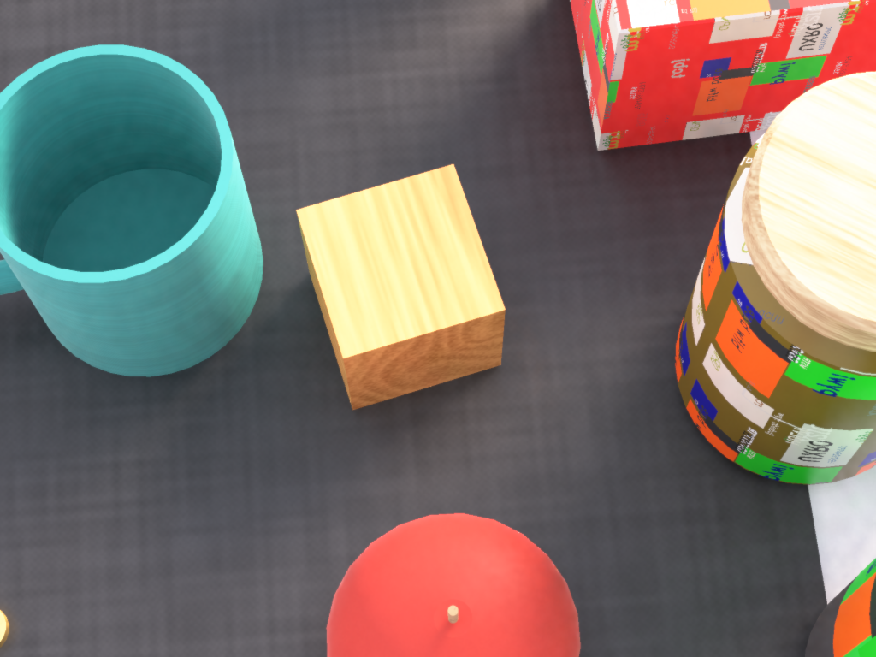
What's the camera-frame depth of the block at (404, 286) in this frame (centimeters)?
47.1
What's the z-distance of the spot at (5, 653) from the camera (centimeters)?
48.3
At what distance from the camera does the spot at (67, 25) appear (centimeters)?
55.4
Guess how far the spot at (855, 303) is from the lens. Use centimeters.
38.4
